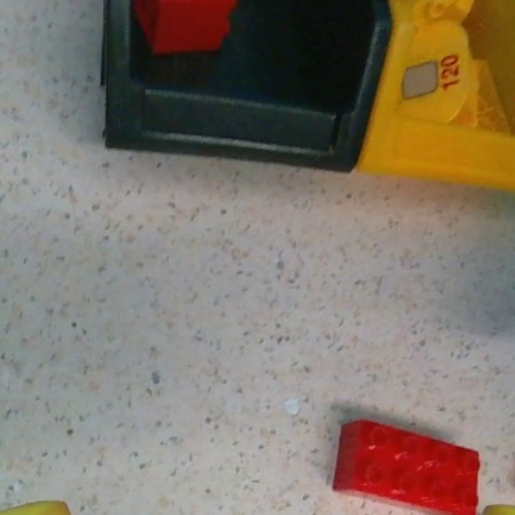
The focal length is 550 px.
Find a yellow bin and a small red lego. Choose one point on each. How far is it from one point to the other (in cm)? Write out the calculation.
Yellow bin: pixel (487, 80), depth ~ 33.2 cm
Small red lego: pixel (385, 461), depth ~ 23.8 cm
Gap across the image ~ 22.8 cm
Depth gap = 33.2 - 23.8 = 9.4 cm
Total distance = sqrt(gap across the image**2 + depth gap**2) = sqrt(22.8**2 + 9.4**2) = 24.7 cm
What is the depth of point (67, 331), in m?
0.231
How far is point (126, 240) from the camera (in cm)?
25.2
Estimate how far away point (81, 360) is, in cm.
22.9
